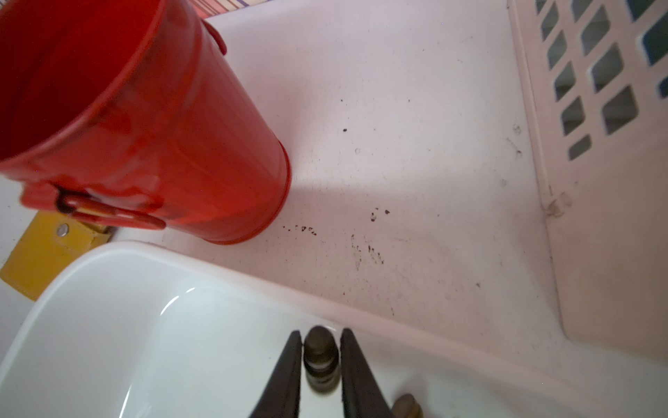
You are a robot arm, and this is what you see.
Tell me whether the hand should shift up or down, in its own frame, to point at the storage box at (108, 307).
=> Shift down.
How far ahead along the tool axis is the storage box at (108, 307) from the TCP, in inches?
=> That'd be 1.4 inches.
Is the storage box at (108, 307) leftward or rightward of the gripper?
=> Left!
